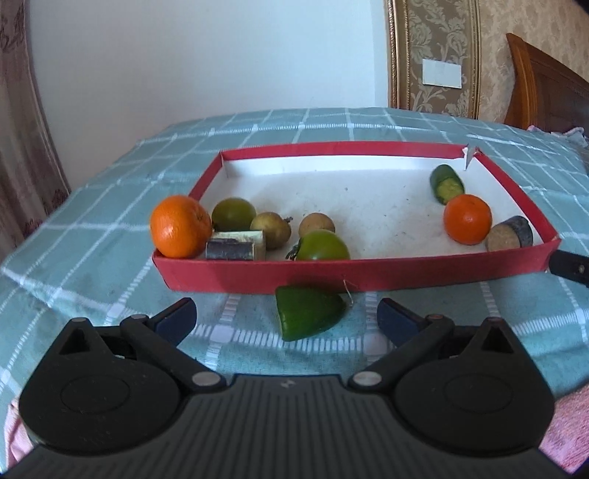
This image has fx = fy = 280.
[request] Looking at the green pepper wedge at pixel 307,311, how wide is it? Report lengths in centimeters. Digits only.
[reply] 2.6
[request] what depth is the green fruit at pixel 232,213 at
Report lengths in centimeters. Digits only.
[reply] 20.7
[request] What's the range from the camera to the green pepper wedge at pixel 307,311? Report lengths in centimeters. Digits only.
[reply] 13.7
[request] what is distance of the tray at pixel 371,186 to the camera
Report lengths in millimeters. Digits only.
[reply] 275
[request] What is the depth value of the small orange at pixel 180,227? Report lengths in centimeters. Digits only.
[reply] 15.9
